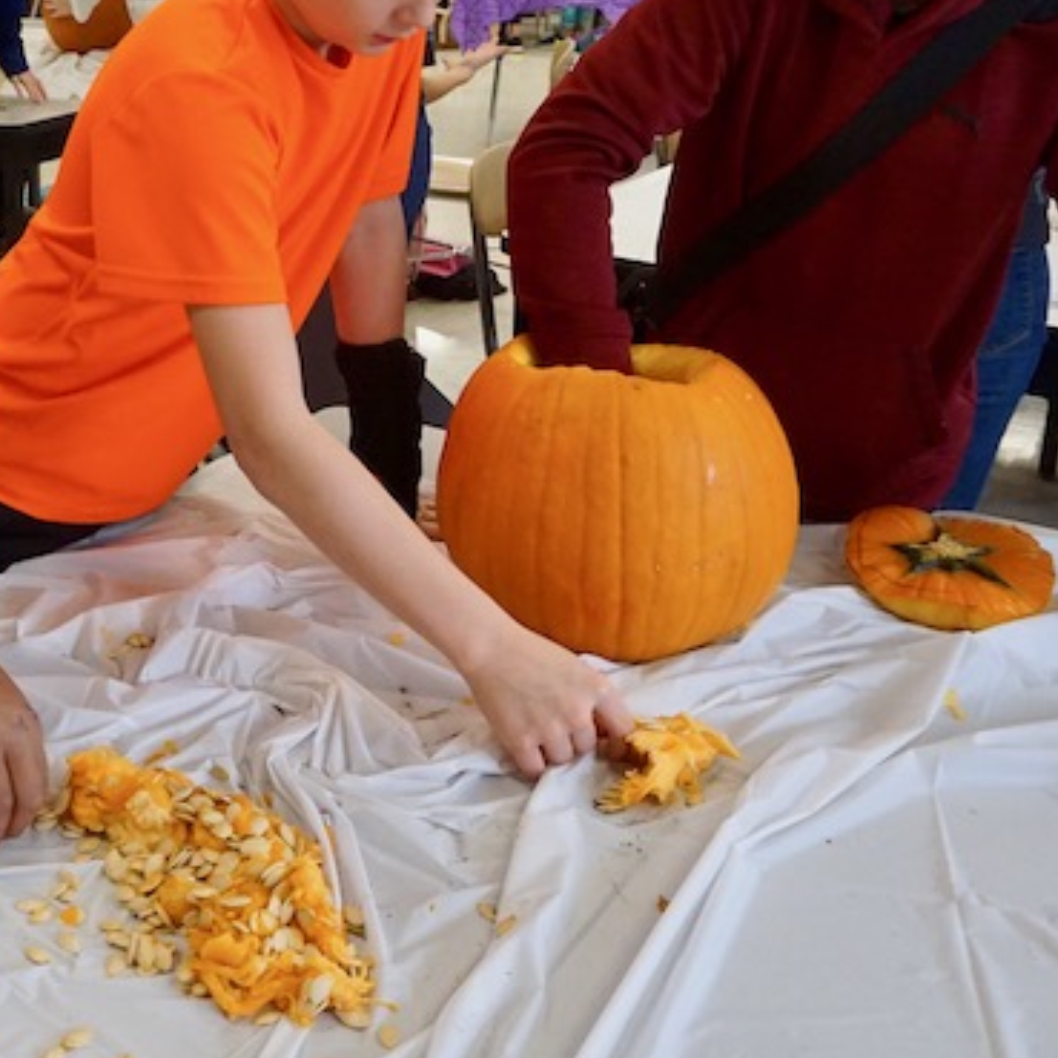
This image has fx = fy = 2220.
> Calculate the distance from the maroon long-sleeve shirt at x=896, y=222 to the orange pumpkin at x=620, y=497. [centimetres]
33.2 centimetres
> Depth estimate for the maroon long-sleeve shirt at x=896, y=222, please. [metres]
1.711 metres
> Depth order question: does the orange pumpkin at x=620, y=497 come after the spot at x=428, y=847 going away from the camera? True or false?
true
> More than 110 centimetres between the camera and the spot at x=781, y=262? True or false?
true
